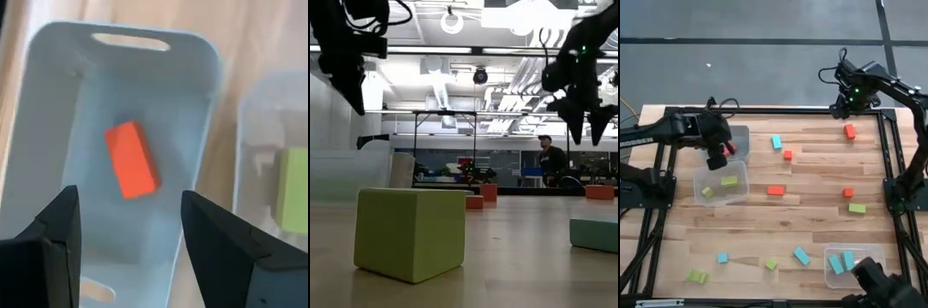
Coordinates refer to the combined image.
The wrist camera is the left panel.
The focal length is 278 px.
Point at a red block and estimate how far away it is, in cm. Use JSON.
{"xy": [132, 160], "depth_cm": 23.1}
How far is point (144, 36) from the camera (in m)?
0.187
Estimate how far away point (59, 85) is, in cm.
24.4
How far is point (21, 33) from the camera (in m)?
0.295
